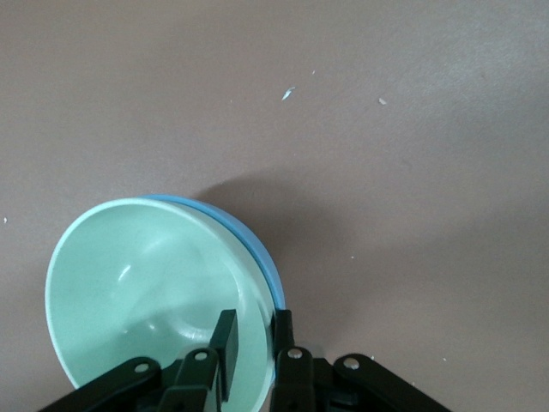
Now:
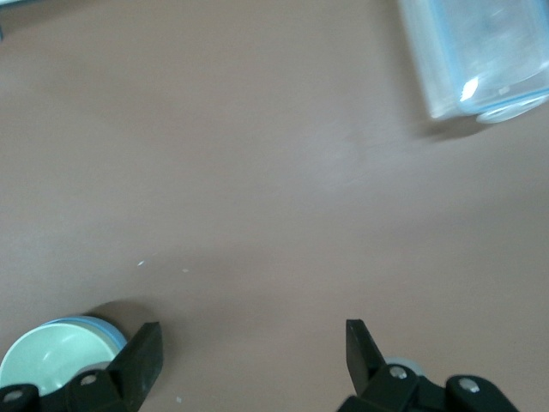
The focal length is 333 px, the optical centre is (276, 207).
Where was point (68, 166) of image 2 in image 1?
out of view
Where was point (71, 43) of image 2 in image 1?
out of view
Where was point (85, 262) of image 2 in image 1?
[182, 104]
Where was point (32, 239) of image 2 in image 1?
[87, 68]
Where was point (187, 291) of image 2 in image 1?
[390, 148]
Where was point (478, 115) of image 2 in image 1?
out of view
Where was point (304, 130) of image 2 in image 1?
out of view
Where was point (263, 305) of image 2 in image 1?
out of view
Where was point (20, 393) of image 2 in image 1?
on the gripper
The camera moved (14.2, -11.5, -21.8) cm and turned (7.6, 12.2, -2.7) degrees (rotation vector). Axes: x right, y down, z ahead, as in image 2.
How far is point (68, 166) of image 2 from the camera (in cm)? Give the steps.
Match in image 1: out of view, so can't triangulate
Estimated depth ≈ 42.6 cm
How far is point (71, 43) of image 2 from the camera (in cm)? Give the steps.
Match in image 1: out of view, so can't triangulate
Estimated depth ≈ 42.7 cm
